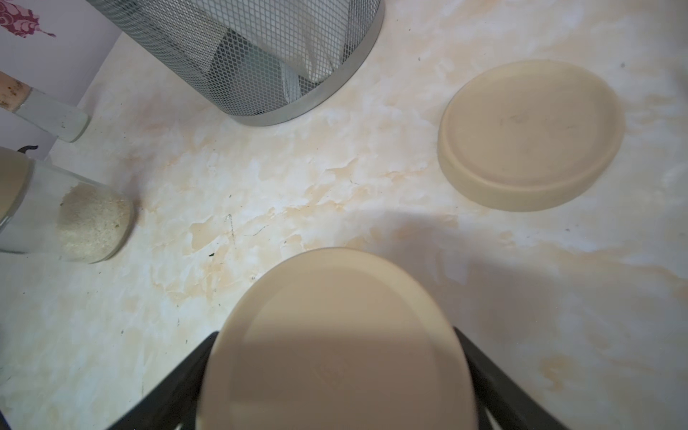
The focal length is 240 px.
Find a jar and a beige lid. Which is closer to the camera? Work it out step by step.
Jar: at (65, 215), depth ≈ 23.2 cm
Beige lid: at (338, 348), depth ≈ 7.1 cm
Depths: 7.1 < 23.2
Closer: beige lid
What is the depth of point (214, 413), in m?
0.065
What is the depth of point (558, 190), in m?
0.125
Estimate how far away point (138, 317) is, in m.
0.229
